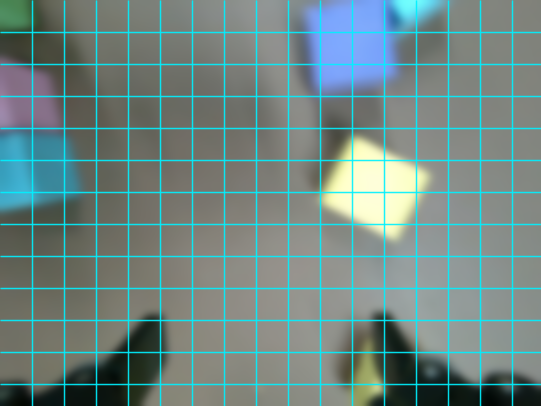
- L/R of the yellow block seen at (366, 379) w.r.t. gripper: right
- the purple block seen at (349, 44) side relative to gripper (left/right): right
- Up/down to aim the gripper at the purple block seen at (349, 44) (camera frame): up
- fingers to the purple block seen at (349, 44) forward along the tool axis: 4.6 inches
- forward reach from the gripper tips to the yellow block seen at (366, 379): 5.4 inches
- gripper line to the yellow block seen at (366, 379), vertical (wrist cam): down by 5.1 inches
